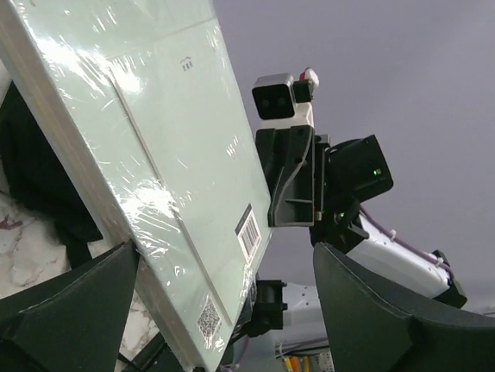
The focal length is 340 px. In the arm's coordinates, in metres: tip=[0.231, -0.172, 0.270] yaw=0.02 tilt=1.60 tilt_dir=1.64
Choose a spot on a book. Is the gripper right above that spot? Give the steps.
Book: at (143, 142)
Going straight down, the gripper lands at: (170, 265)
Offset right in the image ~ -0.045 m
Offset up in the image ~ 0.034 m
Image right, in the arm's axes = (cos(yaw), sin(yaw)) = (cos(0.02), sin(0.02)) = (1.000, 0.020)
Image up, in the arm's axes = (-sin(yaw), cos(yaw)) = (-0.020, 1.000)
Move = offset right * image right + offset up * image up = -0.045 * (1.000, 0.020) + 0.034 * (-0.020, 1.000) = (-0.046, 0.033) m
New position = tip + move = (0.231, -0.172) + (-0.046, 0.033) = (0.185, -0.139) m
Length of the move = sqrt((-0.046)**2 + 0.033**2) = 0.057 m
Lined up (within 0.02 m)? 0.057 >= 0.02, so no
